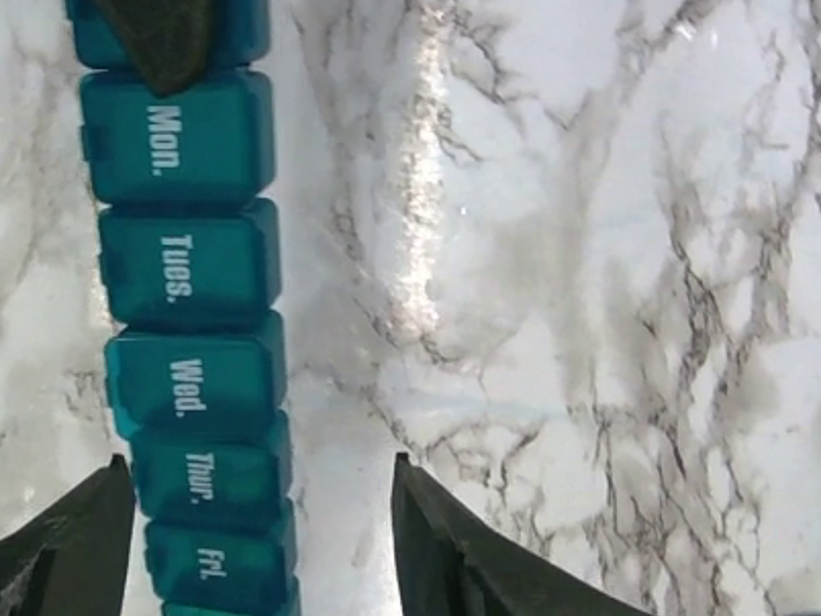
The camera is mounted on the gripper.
Operator: Report the depth value at the teal pill organizer at [180, 270]. Roughly is fine. Tell me briefly.
Robot: Close to 7 in.
